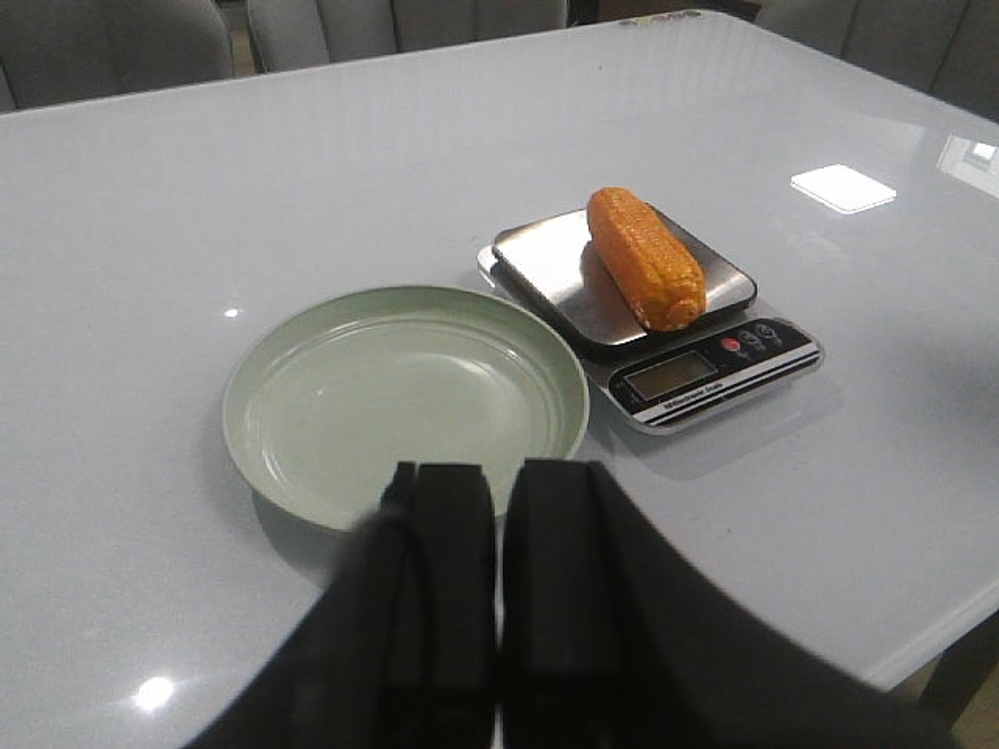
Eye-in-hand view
With col = 1 - int(2 * x / width), which index would the corn get, column 0 or column 1?
column 0
Is the horizontal gap from the scale seen at <667, 381> to the left edge bigger than half the image width?
yes
If you stood behind the camera looking the way it points, which hand would be on the side of the corn: left or right?
right
